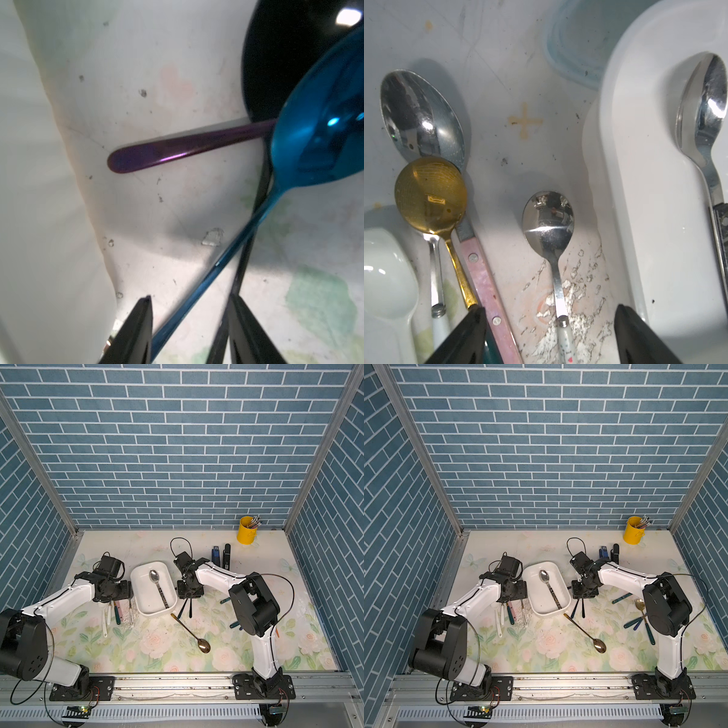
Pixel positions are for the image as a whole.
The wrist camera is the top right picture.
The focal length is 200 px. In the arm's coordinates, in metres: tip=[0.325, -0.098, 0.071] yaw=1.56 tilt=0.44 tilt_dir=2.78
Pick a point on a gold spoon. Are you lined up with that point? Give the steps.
Gold spoon: at (431, 195)
Where the gripper would land: (540, 257)
Offset right in the picture ≈ -0.067 m
Offset up in the picture ≈ 0.046 m
Picture right, in the arm's axes = (cos(yaw), sin(yaw)) = (cos(1.56), sin(1.56)) = (0.011, 1.000)
Picture up, in the arm's axes = (-sin(yaw), cos(yaw)) = (-1.000, 0.011)
Move = offset right × picture right + offset up × picture up = -0.067 × (0.011, 1.000) + 0.046 × (-1.000, 0.011) = (-0.047, -0.066) m
Goal = tip + move = (0.325, -0.098) + (-0.047, -0.066) = (0.278, -0.164) m
Length of the move = √((-0.047)² + (-0.066)²) = 0.081 m
Lined up (within 0.02 m)? 0.081 ≥ 0.02, so no
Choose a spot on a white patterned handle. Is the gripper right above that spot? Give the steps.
White patterned handle: at (565, 343)
Where the gripper would land: (540, 257)
Offset right in the picture ≈ 0.020 m
Offset up in the picture ≈ -0.062 m
Picture right, in the arm's axes = (cos(yaw), sin(yaw)) = (cos(1.56), sin(1.56)) = (0.011, 1.000)
Picture up, in the arm's axes = (-sin(yaw), cos(yaw)) = (-1.000, 0.011)
Move = offset right × picture right + offset up × picture up = 0.020 × (0.011, 1.000) + (-0.062) × (-1.000, 0.011) = (0.062, 0.019) m
Goal = tip + move = (0.325, -0.098) + (0.062, 0.019) = (0.387, -0.079) m
Length of the move = √(0.062² + 0.019²) = 0.065 m
Lined up (within 0.02 m)? 0.065 ≥ 0.02, so no
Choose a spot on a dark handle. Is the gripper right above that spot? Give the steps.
Dark handle: at (706, 103)
Where the gripper would land: (540, 257)
Offset right in the picture ≈ 0.101 m
Offset up in the picture ≈ 0.099 m
Picture right, in the arm's axes = (cos(yaw), sin(yaw)) = (cos(1.56), sin(1.56)) = (0.011, 1.000)
Picture up, in the arm's axes = (-sin(yaw), cos(yaw)) = (-1.000, 0.011)
Move = offset right × picture right + offset up × picture up = 0.101 × (0.011, 1.000) + 0.099 × (-1.000, 0.011) = (-0.098, 0.102) m
Goal = tip + move = (0.325, -0.098) + (-0.098, 0.102) = (0.227, 0.004) m
Length of the move = √((-0.098)² + 0.102²) = 0.141 m
Lined up (within 0.02 m)? 0.141 ≥ 0.02, so no
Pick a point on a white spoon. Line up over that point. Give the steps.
White spoon: at (378, 271)
Where the gripper would land: (540, 257)
Offset right in the picture ≈ -0.101 m
Offset up in the picture ≈ 0.002 m
Picture right, in the arm's axes = (cos(yaw), sin(yaw)) = (cos(1.56), sin(1.56)) = (0.011, 1.000)
Picture up, in the arm's axes = (-sin(yaw), cos(yaw)) = (-1.000, 0.011)
Move = offset right × picture right + offset up × picture up = -0.101 × (0.011, 1.000) + 0.002 × (-1.000, 0.011) = (-0.003, -0.101) m
Goal = tip + move = (0.325, -0.098) + (-0.003, -0.101) = (0.322, -0.199) m
Length of the move = √((-0.003)² + (-0.101)²) = 0.101 m
Lined up before the move (within 0.02 m)? 0.101 ≥ 0.02, so no
